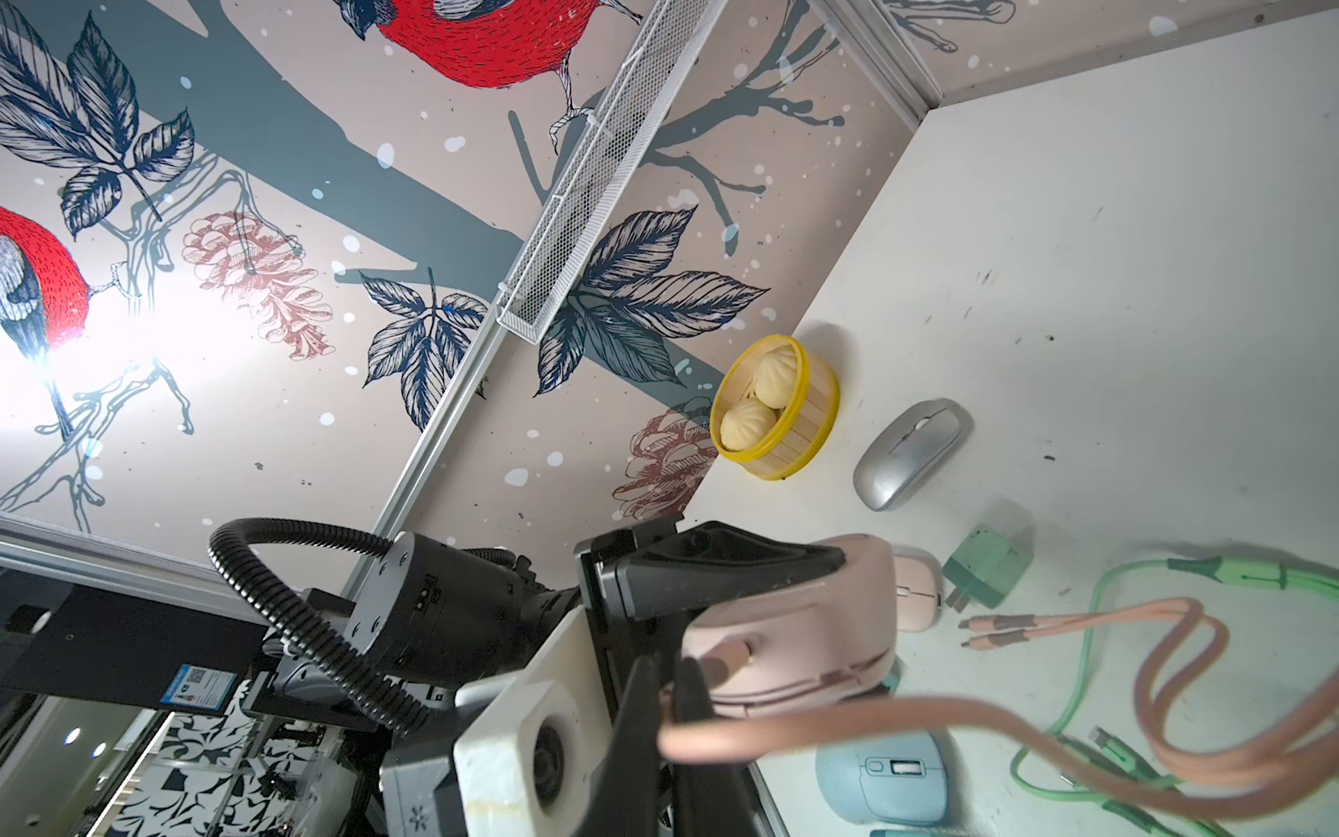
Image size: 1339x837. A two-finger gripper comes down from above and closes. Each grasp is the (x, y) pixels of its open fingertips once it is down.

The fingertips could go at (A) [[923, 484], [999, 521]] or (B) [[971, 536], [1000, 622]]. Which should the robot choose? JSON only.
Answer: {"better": "B", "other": "finger_hits_object"}

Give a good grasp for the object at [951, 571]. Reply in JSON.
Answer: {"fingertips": [[938, 585], [1056, 545]]}

